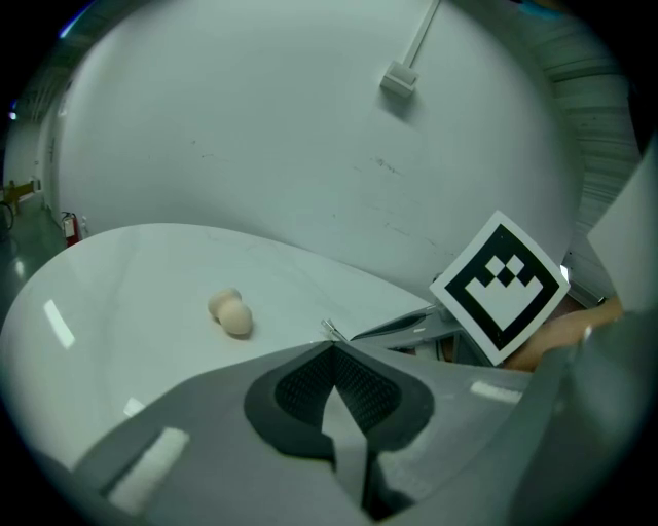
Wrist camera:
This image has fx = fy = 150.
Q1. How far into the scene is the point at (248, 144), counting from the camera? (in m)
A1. Looks like 0.333 metres.

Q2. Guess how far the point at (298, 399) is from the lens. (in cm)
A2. The camera is 6.4 centimetres from the point at (298, 399).

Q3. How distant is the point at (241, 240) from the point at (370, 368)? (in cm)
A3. About 39.7 centimetres apart.

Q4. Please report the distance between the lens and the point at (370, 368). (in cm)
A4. The point at (370, 368) sits about 6.8 centimetres away.

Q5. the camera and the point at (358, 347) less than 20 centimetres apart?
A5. yes

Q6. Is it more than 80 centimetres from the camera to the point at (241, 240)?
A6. no

